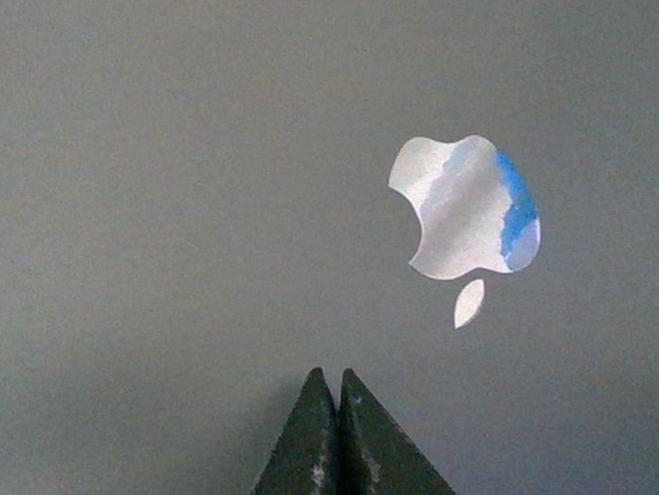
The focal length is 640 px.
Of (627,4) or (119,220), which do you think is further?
(627,4)

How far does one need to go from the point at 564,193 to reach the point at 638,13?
0.209 ft

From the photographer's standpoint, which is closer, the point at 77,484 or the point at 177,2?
the point at 77,484

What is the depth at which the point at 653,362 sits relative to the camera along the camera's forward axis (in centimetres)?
13.5

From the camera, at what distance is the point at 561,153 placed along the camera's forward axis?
15.2 cm

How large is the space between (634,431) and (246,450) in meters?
0.074

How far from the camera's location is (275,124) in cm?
13.0

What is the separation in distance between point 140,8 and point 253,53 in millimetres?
25

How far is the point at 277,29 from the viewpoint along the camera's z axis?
0.451 feet

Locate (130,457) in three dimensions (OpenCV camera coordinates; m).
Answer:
(-0.031, 0.033, 0.098)

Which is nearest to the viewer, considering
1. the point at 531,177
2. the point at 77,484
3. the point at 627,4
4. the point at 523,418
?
the point at 77,484

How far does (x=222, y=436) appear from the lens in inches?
4.07

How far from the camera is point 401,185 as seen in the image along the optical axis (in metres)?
0.134

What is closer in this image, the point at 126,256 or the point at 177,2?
the point at 126,256

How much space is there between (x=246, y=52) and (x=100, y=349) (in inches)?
2.69

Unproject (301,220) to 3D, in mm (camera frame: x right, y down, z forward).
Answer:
(-6, -5, 124)

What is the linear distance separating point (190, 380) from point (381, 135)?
6.5 centimetres

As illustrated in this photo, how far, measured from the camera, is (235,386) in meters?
0.107

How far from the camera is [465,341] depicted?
12.3cm

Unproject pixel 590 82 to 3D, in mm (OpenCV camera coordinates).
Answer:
(63, -40, 164)

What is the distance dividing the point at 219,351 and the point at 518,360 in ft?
0.186

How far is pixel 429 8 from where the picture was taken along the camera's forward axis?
0.502 feet

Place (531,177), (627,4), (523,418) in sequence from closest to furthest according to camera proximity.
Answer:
1. (523,418)
2. (531,177)
3. (627,4)
